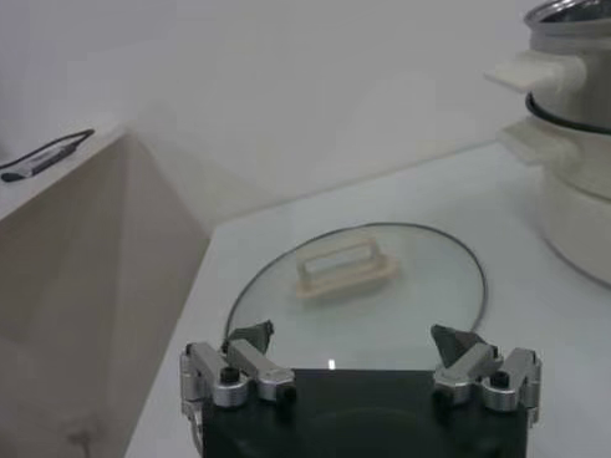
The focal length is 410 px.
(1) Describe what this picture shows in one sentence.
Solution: A gripper's wrist camera looks at a clear round lid with a cream handle on a white surface, with pale stacked cookware to one side and a dark device with a cable on a ledge.
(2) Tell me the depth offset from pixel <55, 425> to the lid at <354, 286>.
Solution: -0.536 m.
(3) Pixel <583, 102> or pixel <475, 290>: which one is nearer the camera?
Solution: Pixel <583, 102>.
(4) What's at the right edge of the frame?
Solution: A stack of off-white pots or steamer tiers with side handles.
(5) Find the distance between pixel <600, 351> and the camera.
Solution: 0.288 m.
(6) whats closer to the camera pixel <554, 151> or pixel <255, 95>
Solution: Pixel <554, 151>.
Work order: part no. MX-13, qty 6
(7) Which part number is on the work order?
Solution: MX-13
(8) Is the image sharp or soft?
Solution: It's fairly soft and a bit hazy overall.
